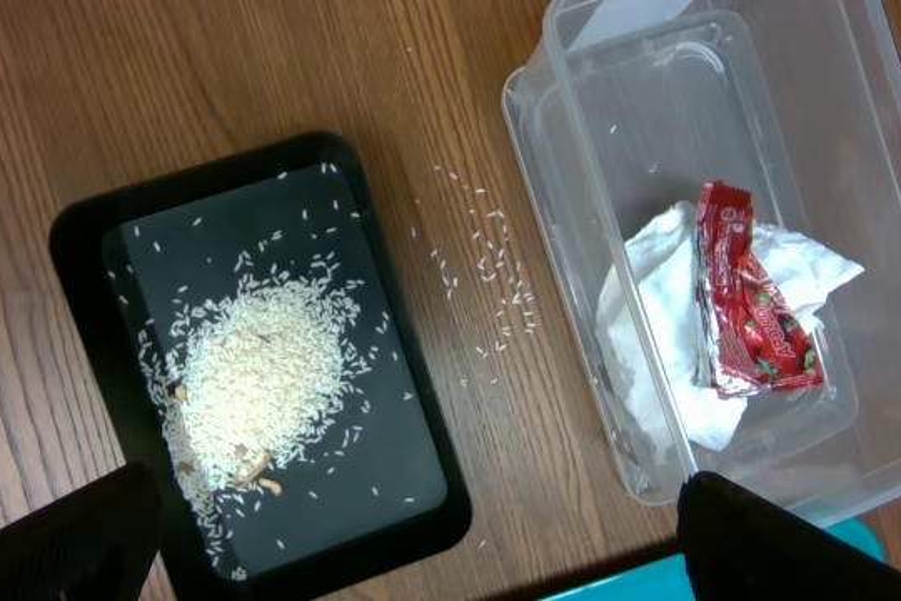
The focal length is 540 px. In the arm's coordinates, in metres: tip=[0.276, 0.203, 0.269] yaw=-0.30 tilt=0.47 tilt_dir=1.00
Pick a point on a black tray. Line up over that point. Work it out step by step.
Black tray: pixel (312, 543)
Going straight down, the gripper lands at: (367, 349)
Error right in the picture ~ -0.035 m
Error up in the picture ~ -0.132 m
Picture right, in the arm's axes = (cos(yaw), sin(yaw)) = (cos(-0.30), sin(-0.30)) = (0.955, -0.296)
Picture up, in the arm's axes = (-sin(yaw), cos(yaw)) = (0.296, 0.955)
Move = error right * picture right + error up * picture up = -0.035 * (0.955, -0.296) + (-0.132) * (0.296, 0.955) = (-0.072, -0.116) m
Goal = tip + move = (0.276, 0.203) + (-0.072, -0.116) = (0.204, 0.087) m
Length of the move = sqrt((-0.072)**2 + (-0.116)**2) = 0.137 m
Lined up before moving (within 0.02 m)? 0.137 >= 0.02, so no
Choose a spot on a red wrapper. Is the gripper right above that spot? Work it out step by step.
Red wrapper: pixel (758, 353)
Going straight down, the gripper lands at: (367, 349)
Error right in the picture ~ 0.237 m
Error up in the picture ~ 0.004 m
Picture right, in the arm's axes = (cos(yaw), sin(yaw)) = (cos(-0.30), sin(-0.30)) = (0.955, -0.296)
Picture up, in the arm's axes = (-sin(yaw), cos(yaw)) = (0.296, 0.955)
Move = error right * picture right + error up * picture up = 0.237 * (0.955, -0.296) + 0.004 * (0.296, 0.955) = (0.228, -0.066) m
Goal = tip + move = (0.276, 0.203) + (0.228, -0.066) = (0.504, 0.137) m
Length of the move = sqrt(0.228**2 + (-0.066)**2) = 0.237 m
Lined up (within 0.02 m)? 0.237 >= 0.02, so no
